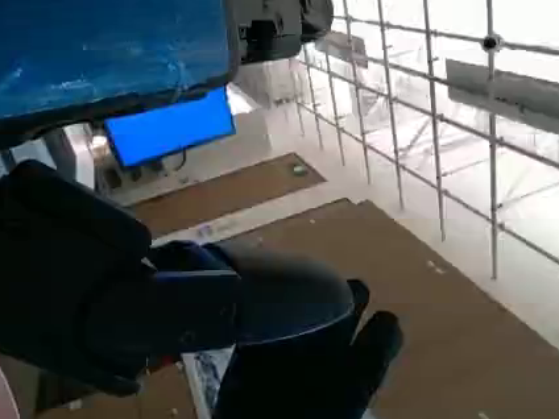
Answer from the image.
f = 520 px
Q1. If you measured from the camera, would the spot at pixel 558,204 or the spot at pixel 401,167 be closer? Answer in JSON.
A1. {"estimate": "spot at pixel 558,204"}

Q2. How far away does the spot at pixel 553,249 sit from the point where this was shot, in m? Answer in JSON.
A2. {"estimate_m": 3.21}

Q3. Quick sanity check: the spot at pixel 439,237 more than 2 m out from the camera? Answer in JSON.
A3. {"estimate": true}

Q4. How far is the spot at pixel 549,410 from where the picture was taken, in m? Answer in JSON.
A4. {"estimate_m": 2.35}

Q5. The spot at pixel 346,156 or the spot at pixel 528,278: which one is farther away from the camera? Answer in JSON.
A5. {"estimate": "spot at pixel 346,156"}

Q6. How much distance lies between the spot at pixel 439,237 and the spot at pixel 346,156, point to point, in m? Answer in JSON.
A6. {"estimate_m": 1.69}

